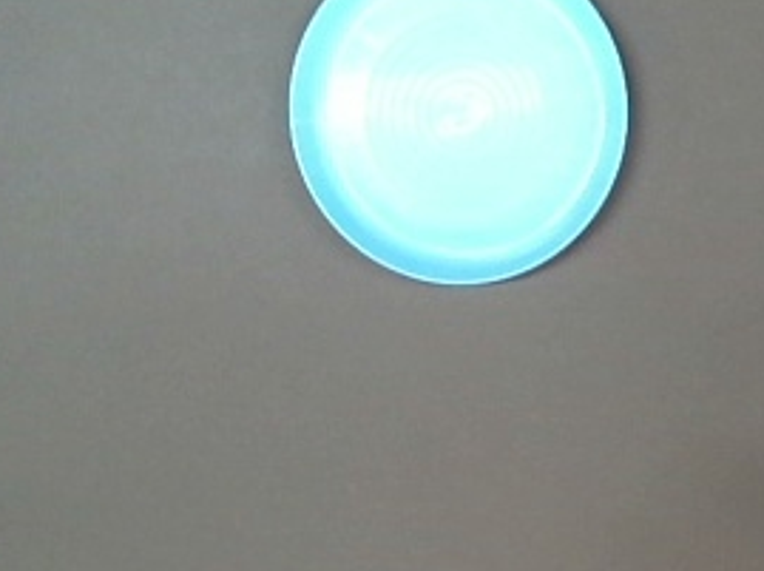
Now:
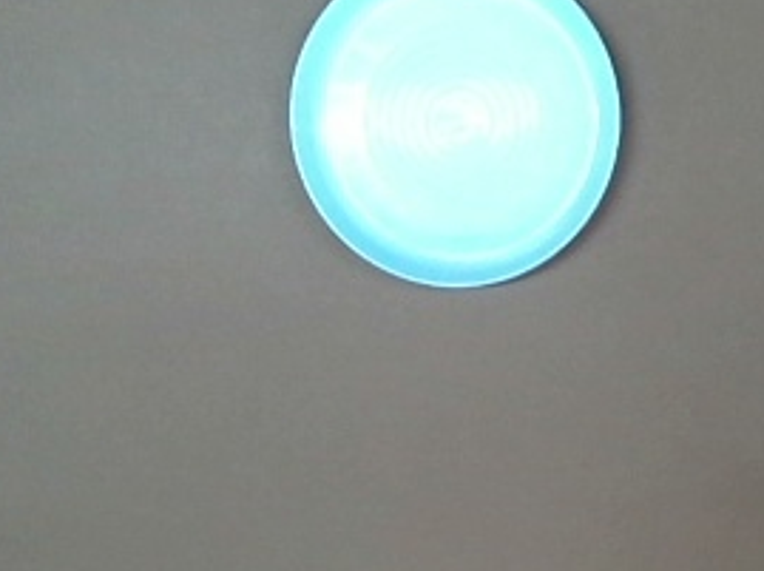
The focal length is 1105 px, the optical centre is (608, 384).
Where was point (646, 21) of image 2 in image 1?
[656, 16]
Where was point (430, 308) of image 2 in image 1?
[429, 304]
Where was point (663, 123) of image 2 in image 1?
[671, 121]
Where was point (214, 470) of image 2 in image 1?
[206, 463]
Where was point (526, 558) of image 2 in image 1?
[522, 559]
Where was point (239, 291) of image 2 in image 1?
[235, 282]
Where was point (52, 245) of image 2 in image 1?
[44, 232]
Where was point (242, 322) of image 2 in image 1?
[238, 314]
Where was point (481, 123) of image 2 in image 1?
[485, 117]
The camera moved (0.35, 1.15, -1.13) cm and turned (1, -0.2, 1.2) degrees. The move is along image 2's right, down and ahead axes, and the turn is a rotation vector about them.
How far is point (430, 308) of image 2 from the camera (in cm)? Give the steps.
In image 1: (429, 304)
Lens distortion: small
With the camera's turn undone = (429, 304) rotated by (-1, 0.2, -1.2) degrees = (432, 327)
Disparity in y = 327 - 308 = 19 px
Pixels from centre = 327 - 384 = -57 px
Depth = (focal length * move down - pixels from centre * move ahead) / disparity = (1105 * 1.15 - (-57) * (-1.13)) / 19 = (1270.75 - 64.41) / 19 = 1206.34 / 19 = 63.5 cm
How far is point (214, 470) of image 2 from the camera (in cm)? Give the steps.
In image 1: (206, 463)
Lens distortion: small
With the camera's turn undone = (206, 463) rotated by (-1, 0.2, -1.2) degrees = (212, 491)
Disparity in y = 491 - 470 = 21 px
Pixels from centre = 491 - 384 = 107 px
Depth = (focal length * move down - pixels from centre * move ahead) / disparity = (1105 * 1.15 - 107 * (-1.13)) / 21 = (1270.75 - (-120.91)) / 21 = 1391.66 / 21 = 66.3 cm
